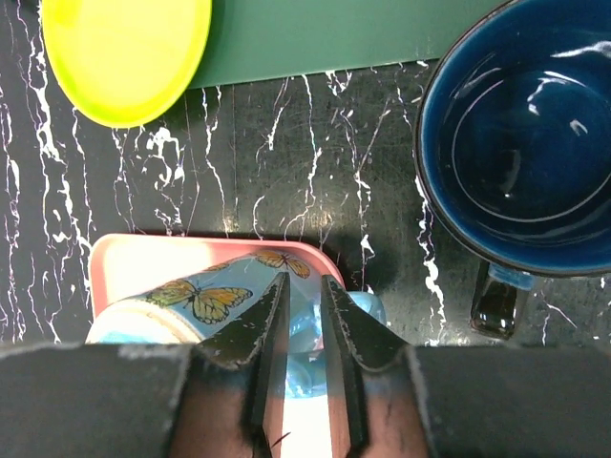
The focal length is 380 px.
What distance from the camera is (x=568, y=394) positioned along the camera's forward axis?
0.103ft

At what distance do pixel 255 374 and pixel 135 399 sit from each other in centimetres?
2.9

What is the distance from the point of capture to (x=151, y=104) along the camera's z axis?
0.255m

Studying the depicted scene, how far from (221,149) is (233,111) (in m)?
0.027

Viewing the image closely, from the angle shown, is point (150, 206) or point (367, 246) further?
point (150, 206)

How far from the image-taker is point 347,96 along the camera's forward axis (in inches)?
8.56

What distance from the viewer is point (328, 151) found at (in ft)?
0.743

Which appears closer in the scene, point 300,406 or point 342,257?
point 342,257

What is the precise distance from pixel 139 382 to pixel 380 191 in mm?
198

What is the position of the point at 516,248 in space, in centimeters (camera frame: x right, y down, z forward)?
(7.1, 0.5, 12.7)

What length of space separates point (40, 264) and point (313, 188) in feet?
0.951

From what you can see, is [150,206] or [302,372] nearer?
[302,372]

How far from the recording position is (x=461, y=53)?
0.396 ft

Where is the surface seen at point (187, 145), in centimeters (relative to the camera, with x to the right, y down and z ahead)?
(-8.7, -6.3, 26.6)

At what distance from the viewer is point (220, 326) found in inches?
5.83

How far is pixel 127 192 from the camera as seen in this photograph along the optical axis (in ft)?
0.968

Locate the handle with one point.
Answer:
(369, 309)

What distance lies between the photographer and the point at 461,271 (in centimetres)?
20.7
